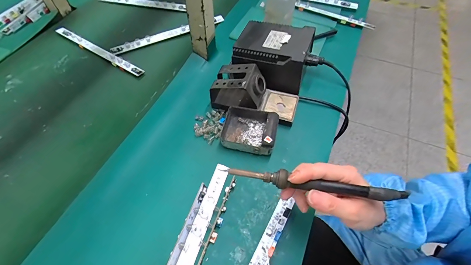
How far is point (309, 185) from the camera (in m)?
0.275
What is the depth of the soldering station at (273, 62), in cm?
51.2
